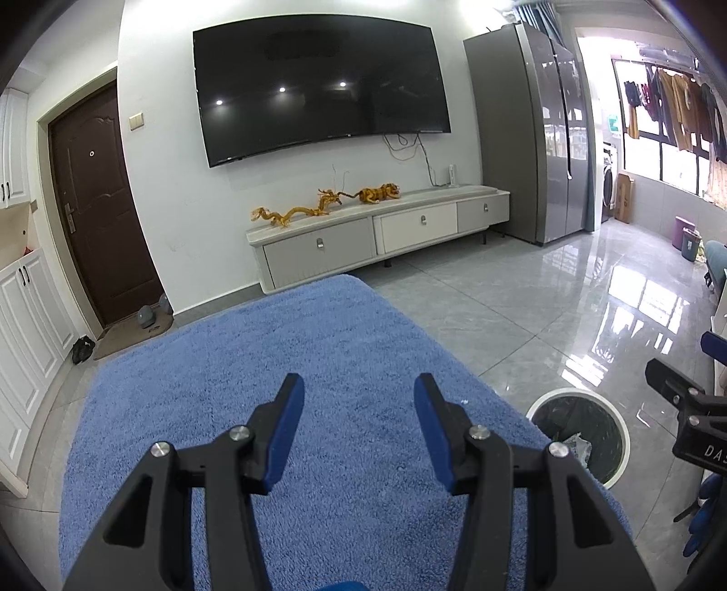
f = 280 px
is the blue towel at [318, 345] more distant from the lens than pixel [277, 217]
no
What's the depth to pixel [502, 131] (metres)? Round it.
About 1.5 m from the camera.
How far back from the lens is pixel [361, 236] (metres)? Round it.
1.4 m.
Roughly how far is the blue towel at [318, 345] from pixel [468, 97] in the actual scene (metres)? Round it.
I'd say 2.3 m.
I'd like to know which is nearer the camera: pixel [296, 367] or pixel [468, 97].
pixel [296, 367]
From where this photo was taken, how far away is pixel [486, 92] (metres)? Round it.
That's 1.5 m.
